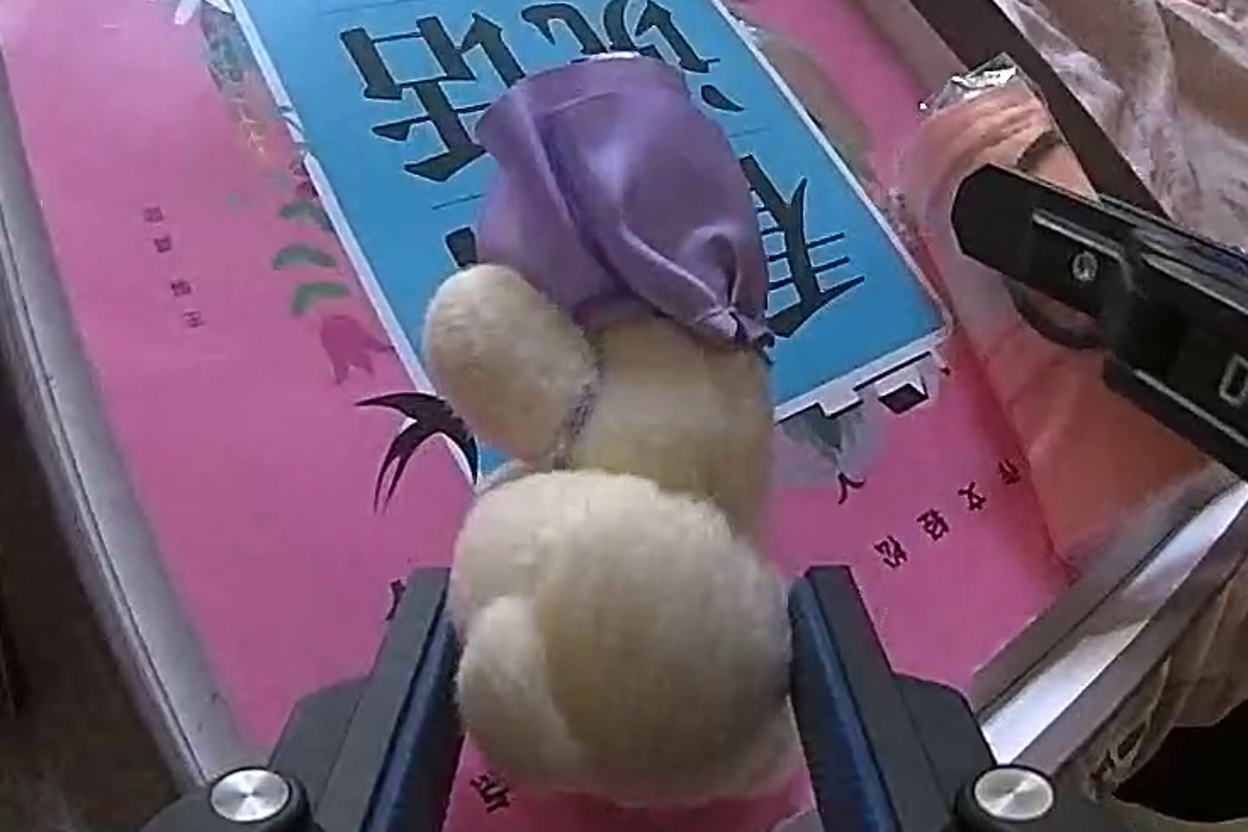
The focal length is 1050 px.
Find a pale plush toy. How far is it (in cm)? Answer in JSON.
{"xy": [613, 593], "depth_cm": 10.3}
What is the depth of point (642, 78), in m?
0.134
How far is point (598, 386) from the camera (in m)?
0.121
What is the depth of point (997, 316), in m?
0.194
